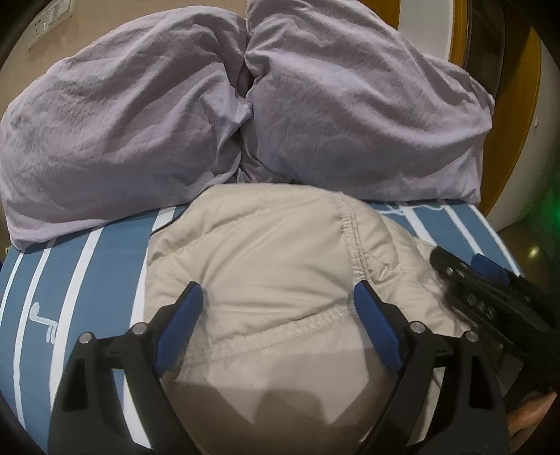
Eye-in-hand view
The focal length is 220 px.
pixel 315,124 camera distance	24 centimetres
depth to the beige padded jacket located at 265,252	12 centimetres
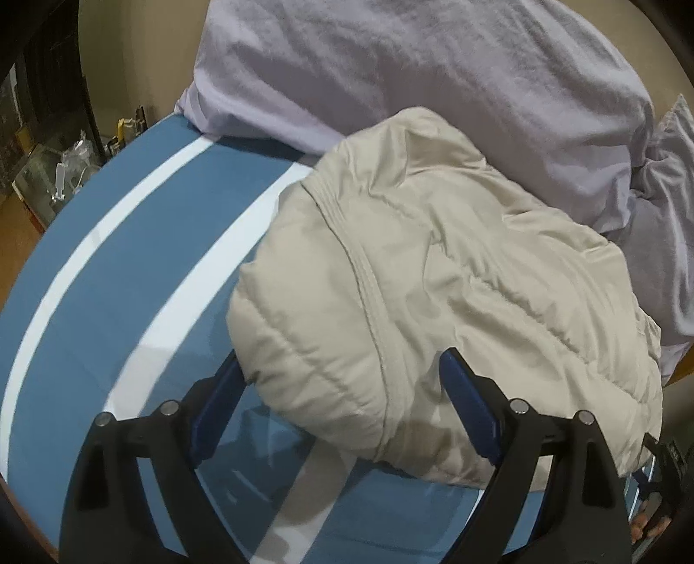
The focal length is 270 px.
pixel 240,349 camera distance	10 centimetres
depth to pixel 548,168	18 centimetres
